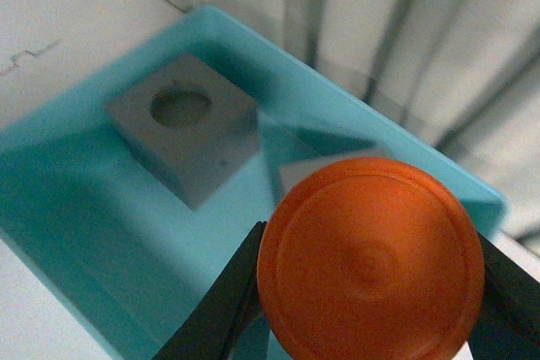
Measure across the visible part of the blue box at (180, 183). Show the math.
Real size ~ 26.5 cm
Opposite edges: (12, 247), (373, 110)
Size in the image = sqrt((373 - 12)**2 + (247 - 110)**2) = 386 px
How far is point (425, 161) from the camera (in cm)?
30.9
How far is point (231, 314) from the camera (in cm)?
6.6
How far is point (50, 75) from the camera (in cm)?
42.6
